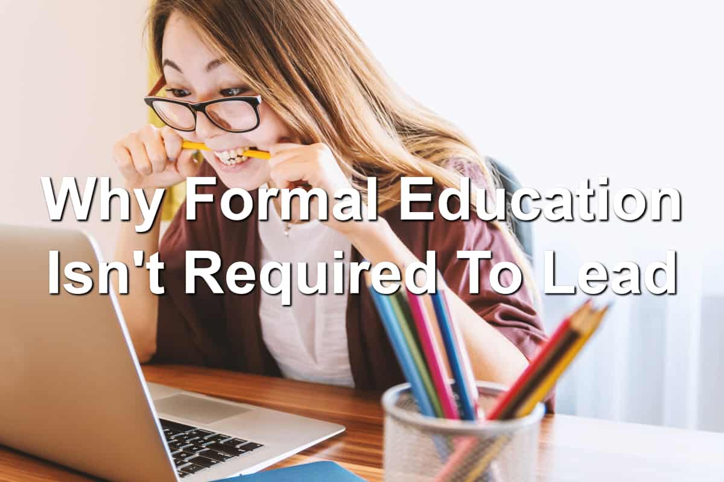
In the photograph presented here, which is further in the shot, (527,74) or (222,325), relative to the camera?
(527,74)

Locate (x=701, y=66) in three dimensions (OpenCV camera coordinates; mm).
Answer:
(761, -391, 1590)

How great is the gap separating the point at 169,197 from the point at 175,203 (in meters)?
0.03

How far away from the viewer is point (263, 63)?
104cm

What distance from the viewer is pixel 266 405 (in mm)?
882

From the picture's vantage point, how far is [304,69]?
1076 millimetres

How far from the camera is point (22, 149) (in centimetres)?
233

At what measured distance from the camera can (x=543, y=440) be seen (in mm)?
753

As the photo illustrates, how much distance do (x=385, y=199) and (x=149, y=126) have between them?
1.35ft

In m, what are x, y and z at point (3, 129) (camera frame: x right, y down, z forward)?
(-1.17, -0.36, 2.32)

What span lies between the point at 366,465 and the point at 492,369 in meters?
0.26

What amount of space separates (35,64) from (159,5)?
4.64ft

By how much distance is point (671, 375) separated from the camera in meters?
1.68

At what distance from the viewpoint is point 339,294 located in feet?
4.07

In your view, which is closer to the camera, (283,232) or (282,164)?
(282,164)

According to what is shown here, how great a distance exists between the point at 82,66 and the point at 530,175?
4.90 feet

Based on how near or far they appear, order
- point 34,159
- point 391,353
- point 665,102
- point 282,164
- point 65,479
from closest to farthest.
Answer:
1. point 65,479
2. point 282,164
3. point 391,353
4. point 665,102
5. point 34,159

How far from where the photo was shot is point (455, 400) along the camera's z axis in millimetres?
415

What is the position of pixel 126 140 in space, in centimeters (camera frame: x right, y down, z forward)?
(-40, -17, 120)

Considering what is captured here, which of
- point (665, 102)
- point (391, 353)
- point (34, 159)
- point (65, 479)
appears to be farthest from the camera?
point (34, 159)

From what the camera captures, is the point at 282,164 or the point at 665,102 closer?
the point at 282,164

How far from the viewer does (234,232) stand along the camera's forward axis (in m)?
1.36

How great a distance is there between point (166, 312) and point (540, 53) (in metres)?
1.09
